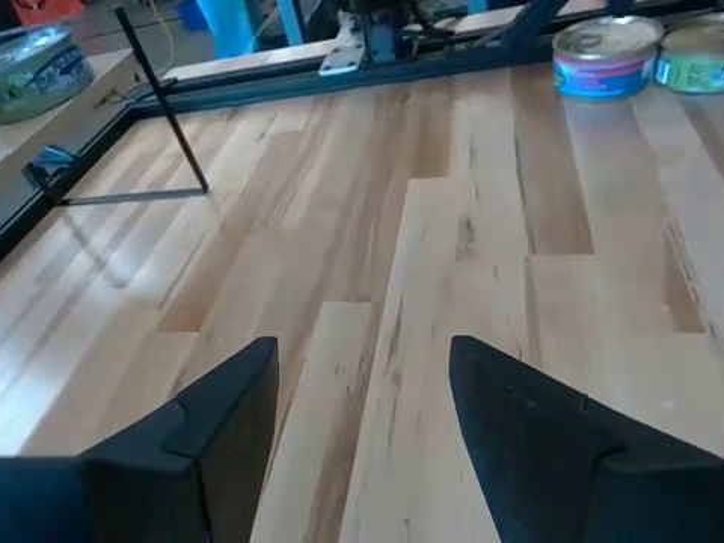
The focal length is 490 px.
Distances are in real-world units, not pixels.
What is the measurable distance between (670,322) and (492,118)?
27.0cm

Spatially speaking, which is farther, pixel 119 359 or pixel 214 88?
pixel 214 88

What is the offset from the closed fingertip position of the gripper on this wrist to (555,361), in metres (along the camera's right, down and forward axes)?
(0.103, 0.029, 0.165)

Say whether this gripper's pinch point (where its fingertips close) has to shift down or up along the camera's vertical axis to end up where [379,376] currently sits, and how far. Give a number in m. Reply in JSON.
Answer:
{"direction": "down", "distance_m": 0.042}

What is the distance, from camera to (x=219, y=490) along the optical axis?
6.4 centimetres

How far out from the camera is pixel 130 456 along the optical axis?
55 millimetres

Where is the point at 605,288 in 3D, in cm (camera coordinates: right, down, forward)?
(14.5, 1.0, 30.3)

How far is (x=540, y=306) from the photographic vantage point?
0.995 ft

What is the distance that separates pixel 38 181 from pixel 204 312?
33.9cm

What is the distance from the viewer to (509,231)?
35.8 centimetres

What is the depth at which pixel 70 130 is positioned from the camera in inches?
12.87

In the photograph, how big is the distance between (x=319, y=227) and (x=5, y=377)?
270mm

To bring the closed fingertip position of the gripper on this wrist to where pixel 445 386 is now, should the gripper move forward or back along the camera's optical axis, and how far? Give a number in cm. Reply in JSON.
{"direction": "forward", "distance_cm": 16.6}

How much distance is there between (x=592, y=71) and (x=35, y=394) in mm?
523

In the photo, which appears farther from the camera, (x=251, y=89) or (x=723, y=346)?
(x=251, y=89)

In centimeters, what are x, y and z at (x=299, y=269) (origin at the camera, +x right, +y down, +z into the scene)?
(-4.9, -0.2, 37.4)

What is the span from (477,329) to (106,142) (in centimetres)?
57.0

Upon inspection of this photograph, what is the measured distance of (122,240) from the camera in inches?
18.04

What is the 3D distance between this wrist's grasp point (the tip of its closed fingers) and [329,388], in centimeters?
18.8

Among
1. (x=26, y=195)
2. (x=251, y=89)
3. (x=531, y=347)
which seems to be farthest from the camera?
(x=251, y=89)

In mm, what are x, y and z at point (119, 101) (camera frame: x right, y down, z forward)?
(-355, -249, 690)

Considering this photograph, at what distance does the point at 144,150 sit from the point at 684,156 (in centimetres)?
56.9

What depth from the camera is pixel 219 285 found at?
0.379 metres

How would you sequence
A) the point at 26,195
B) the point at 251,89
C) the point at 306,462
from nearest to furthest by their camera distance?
the point at 306,462 → the point at 26,195 → the point at 251,89

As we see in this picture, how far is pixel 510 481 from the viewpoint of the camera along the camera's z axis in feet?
0.268

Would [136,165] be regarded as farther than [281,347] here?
Yes

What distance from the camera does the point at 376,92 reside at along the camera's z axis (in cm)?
57.6
